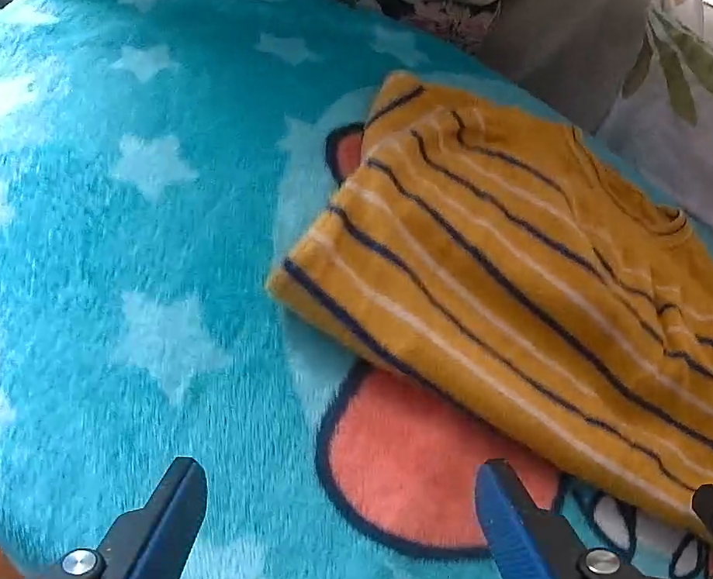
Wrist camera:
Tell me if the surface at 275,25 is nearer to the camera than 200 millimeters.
no
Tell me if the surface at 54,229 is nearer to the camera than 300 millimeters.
yes
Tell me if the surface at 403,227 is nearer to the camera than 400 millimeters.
yes
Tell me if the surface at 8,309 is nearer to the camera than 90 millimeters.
no
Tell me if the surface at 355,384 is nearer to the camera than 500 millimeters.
yes
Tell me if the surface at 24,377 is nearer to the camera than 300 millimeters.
yes
